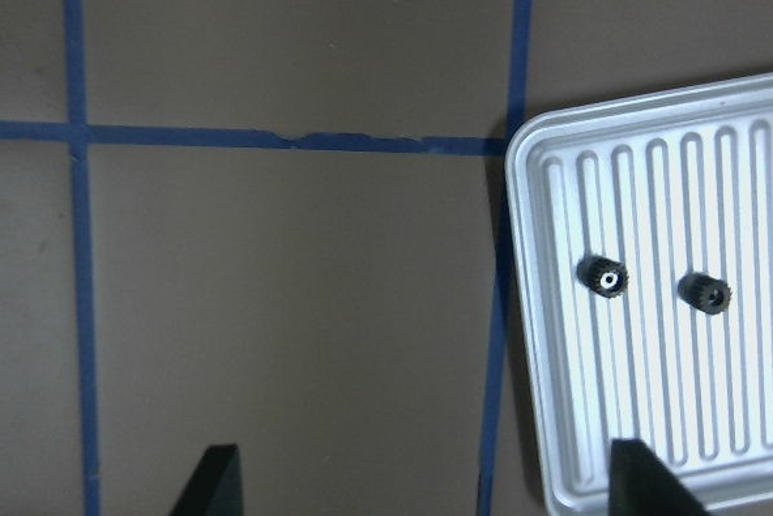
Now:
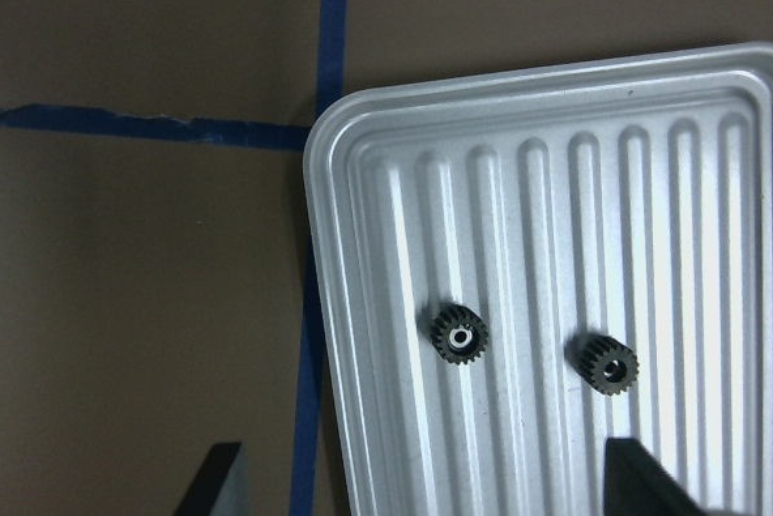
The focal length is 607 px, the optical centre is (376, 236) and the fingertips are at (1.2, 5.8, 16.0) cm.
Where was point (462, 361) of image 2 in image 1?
[612, 296]
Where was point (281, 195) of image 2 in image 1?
[483, 187]
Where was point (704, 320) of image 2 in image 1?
out of view
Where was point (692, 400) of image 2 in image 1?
[767, 318]
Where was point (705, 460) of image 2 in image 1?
out of view
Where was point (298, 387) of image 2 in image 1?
[491, 322]
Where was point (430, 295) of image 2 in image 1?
[585, 252]
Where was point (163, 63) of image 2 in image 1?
[403, 99]
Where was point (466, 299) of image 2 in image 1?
[611, 253]
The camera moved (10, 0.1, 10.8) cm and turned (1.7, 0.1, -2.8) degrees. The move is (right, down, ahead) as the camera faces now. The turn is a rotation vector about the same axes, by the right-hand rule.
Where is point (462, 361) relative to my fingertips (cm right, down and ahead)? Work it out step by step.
Match in image 1: (612, 296)
Lens distortion: small
With the camera's turn undone = (612, 296) rotated by (-1.7, -0.1, 2.8) degrees = (608, 326)
Disparity in x = 608 - 462 = 146 px
Pixels from centre = 608 - 376 = 232 px
Depth = (focal length · move right - pixels from centre · move ahead) / disparity = (607 · 10 - 232 · 10.8) / 146 = (6070 - 2505.6) / 146 = 3564.4 / 146 = 24.4 cm
Right of the camera = (x - centre x) · depth / focal length = (462 - 376) · 24.4 / 607 = 3.5 cm
Down from the camera = (y - centre y) · depth / focal length = (361 - 236) · 24.4 / 607 = 5.0 cm
From the fingertips = (right, down, depth) - fingertips = (3.5, 5.0, 24.4) - (1.2, 5.8, 16.0) = (2.3, -0.8, 8.4) cm
Between the fingers? no
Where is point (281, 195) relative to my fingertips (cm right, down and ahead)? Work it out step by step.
Match in image 1: (483, 187)
Lens distortion: small
With the camera's turn undone = (483, 187) rotated by (-1.7, -0.1, 2.8) degrees = (484, 210)
Disparity in x = 484 - 281 = 203 px
Pixels from centre = 484 - 376 = 108 px
Depth = (focal length · move right - pixels from centre · move ahead) / disparity = (607 · 10 - 108 · 10.8) / 203 = (6070 - 1166.4) / 203 = 4903.6 / 203 = 24.2 cm
Right of the camera = (x - centre x) · depth / focal length = (281 - 376) · 24.2 / 607 = -3.8 cm
Down from the camera = (y - centre y) · depth / focal length = (195 - 236) · 24.2 / 607 = -1.6 cm
From the fingertips = (right, down, depth) - fingertips = (-3.8, -1.6, 24.2) - (1.2, 5.8, 16.0) = (-5.0, -7.4, 8.2) cm
Between the fingers? no
